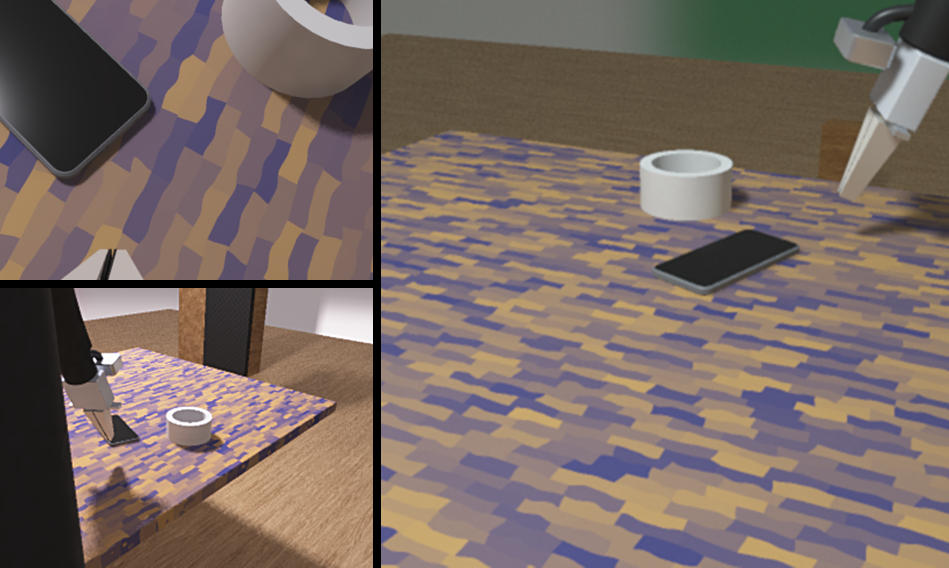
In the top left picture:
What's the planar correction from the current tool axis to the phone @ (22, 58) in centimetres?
Left: 5.2 cm and up: 8.9 cm.

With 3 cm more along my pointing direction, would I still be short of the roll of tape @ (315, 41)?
Yes.

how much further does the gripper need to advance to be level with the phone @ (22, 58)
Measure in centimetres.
7.1 cm.

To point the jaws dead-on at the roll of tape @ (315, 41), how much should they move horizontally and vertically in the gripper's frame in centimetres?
Right: 9.2 cm and up: 9.3 cm.

